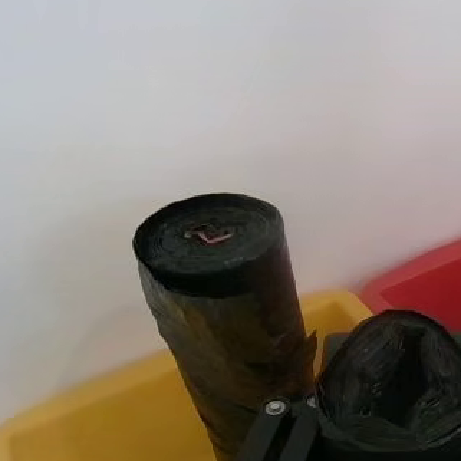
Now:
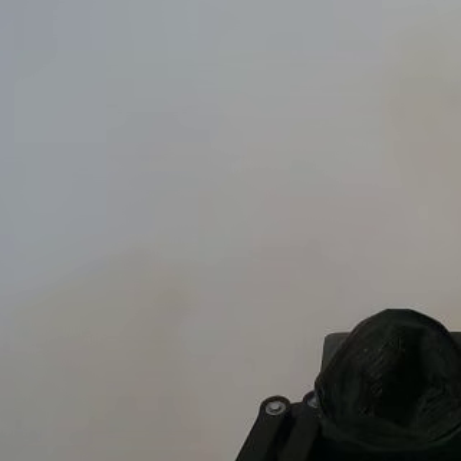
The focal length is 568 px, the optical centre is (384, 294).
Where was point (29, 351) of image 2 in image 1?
out of view
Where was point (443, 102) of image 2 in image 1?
out of view
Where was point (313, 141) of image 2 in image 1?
out of view
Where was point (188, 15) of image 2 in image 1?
out of view
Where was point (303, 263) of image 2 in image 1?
out of view
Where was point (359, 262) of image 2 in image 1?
out of view
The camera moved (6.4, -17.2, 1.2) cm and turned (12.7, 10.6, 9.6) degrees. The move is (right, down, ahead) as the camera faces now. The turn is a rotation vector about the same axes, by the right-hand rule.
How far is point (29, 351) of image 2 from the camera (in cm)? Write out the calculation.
Match in image 1: out of view, so can't triangulate
Estimated depth: about 22.1 cm
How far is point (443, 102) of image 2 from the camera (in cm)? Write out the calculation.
Match in image 1: out of view, so can't triangulate
Estimated depth: about 34.5 cm
